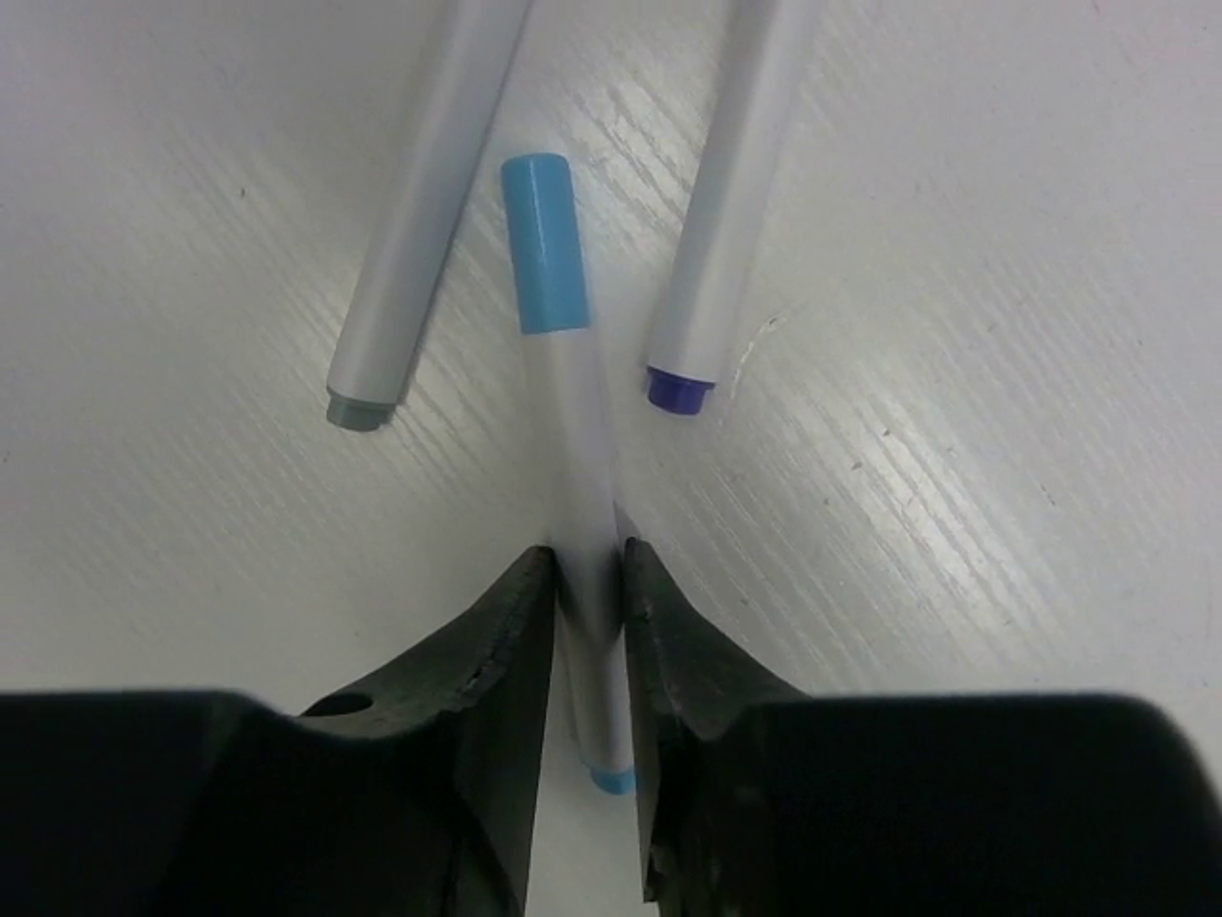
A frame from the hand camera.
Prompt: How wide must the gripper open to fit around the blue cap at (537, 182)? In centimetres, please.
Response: About 1.2 centimetres.

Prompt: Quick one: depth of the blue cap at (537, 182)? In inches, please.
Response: Somewhere near 5.0 inches.

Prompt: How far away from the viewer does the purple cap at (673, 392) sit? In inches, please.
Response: 5.5 inches from the camera.

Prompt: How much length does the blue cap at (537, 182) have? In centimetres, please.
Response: Around 3.0 centimetres, longest side.

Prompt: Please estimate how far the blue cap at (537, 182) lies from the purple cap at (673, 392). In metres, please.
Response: Straight line: 0.043 metres.

